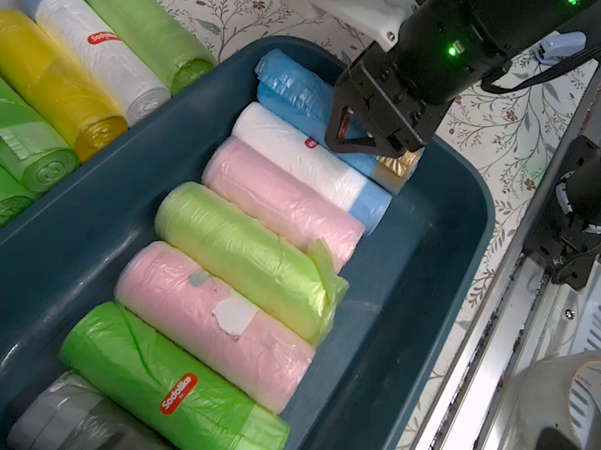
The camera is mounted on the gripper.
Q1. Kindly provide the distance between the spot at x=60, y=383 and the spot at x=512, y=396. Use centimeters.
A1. I'd say 33.5 centimeters.

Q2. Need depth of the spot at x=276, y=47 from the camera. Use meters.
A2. I'd estimate 0.345 meters.

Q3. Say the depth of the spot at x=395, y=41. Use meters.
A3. 0.249 meters, roughly.

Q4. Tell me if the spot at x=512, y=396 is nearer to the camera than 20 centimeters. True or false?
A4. False.

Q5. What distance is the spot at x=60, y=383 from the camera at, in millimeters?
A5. Close to 240 millimeters.

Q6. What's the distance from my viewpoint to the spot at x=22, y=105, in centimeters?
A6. Estimated at 30.8 centimeters.

